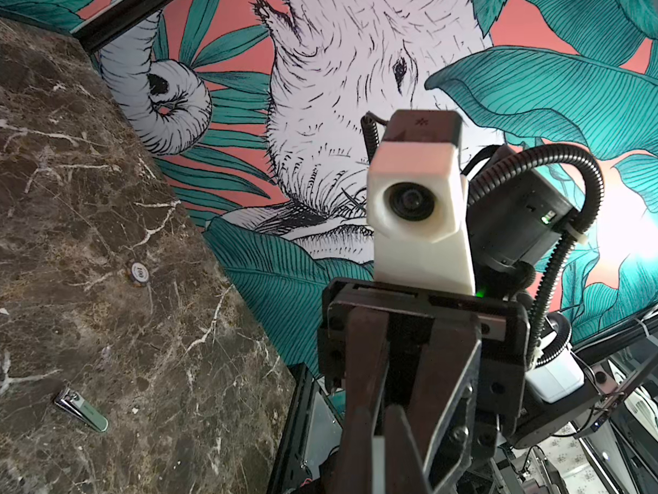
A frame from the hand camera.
- farther target (point (191,485), point (65,20)): point (65,20)
- point (43,72) camera distance (centimeters): 53.5
- point (6,422) distance from lens (centimeters): 33.7
- Euclidean distance point (65,20) to point (640,92) (centimeters): 99.7
